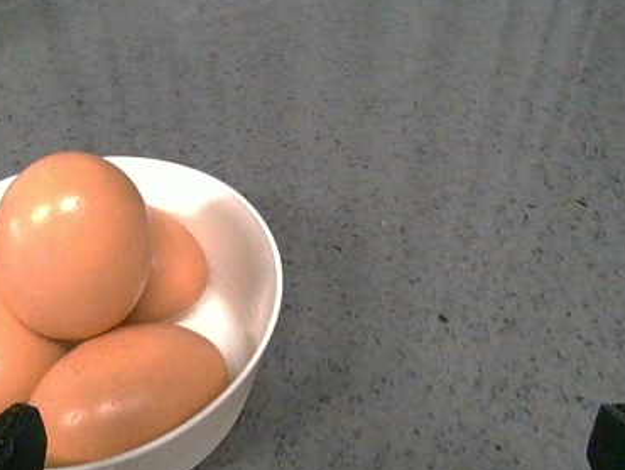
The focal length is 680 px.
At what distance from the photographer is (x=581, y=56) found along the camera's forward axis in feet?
1.22

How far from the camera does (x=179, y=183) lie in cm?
21.8

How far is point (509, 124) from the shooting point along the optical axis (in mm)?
325

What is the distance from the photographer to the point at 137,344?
0.17 meters

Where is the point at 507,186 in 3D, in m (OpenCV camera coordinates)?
(0.081, -0.020, 0.291)

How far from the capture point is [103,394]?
0.529ft

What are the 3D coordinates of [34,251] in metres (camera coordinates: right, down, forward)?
(-0.067, 0.004, 0.156)

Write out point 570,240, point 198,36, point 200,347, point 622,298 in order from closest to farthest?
point 200,347 < point 622,298 < point 570,240 < point 198,36

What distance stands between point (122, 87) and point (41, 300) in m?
0.21

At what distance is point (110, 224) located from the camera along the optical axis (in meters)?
0.16

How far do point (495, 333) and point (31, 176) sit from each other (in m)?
0.16

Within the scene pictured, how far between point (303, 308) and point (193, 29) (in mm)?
222

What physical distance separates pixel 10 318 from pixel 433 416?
0.421 ft

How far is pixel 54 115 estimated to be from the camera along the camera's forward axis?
1.069 ft

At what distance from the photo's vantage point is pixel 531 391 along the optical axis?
0.709 feet

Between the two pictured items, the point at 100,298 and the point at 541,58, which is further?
the point at 541,58

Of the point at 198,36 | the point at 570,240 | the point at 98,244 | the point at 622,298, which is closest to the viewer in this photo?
the point at 98,244

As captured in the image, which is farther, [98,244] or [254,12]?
[254,12]

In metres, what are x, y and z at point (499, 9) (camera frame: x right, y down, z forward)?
(0.108, -0.132, 0.412)

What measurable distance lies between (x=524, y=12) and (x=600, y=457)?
35.7cm

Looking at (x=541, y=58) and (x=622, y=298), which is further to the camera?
(x=541, y=58)

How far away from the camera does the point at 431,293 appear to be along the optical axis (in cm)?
24.6

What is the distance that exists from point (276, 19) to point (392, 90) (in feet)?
0.33
